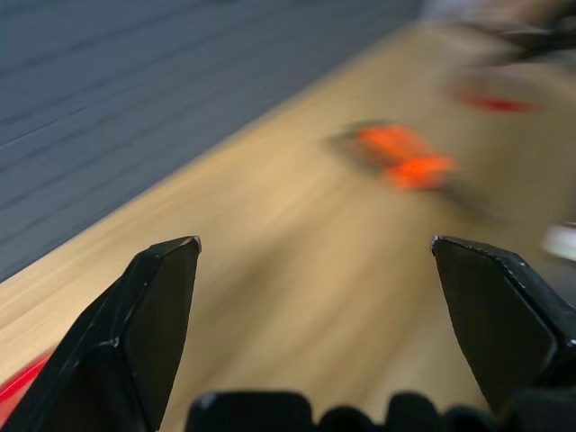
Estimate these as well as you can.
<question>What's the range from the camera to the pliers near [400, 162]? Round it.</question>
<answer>It's roughly 0.35 m from the lens.</answer>
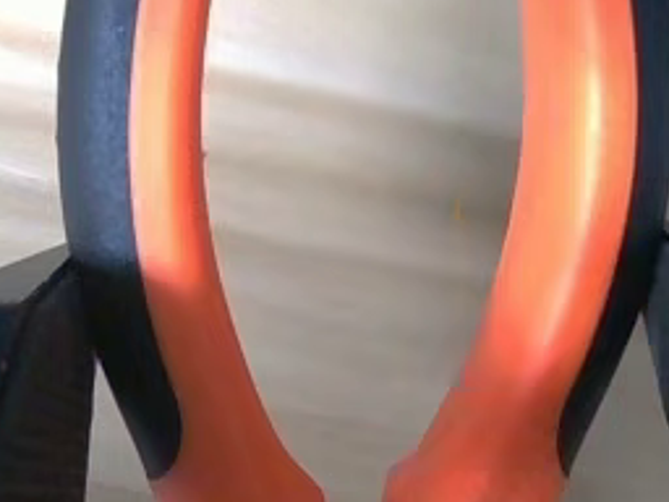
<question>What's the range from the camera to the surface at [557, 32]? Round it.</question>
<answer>It's roughly 0.09 m from the lens.</answer>
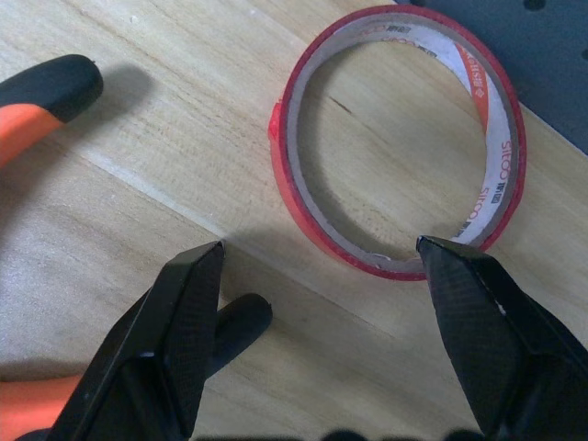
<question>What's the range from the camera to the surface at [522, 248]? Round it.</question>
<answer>It's roughly 0.15 m from the lens.</answer>
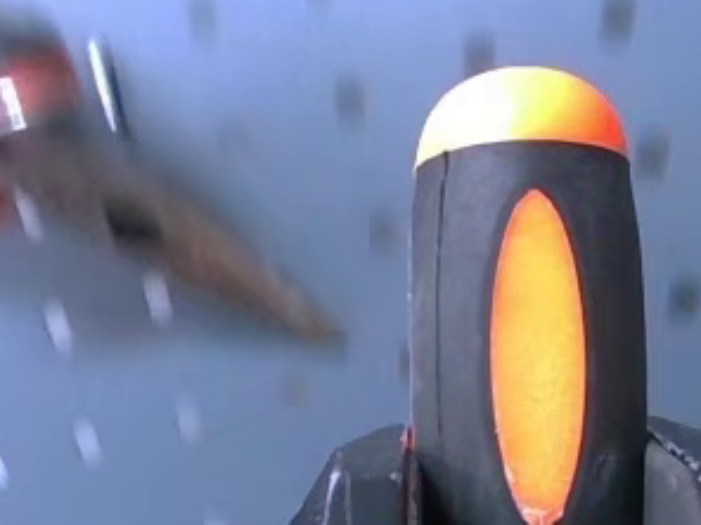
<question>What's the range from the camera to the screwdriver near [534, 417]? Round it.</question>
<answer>It's roughly 0.08 m from the lens.</answer>
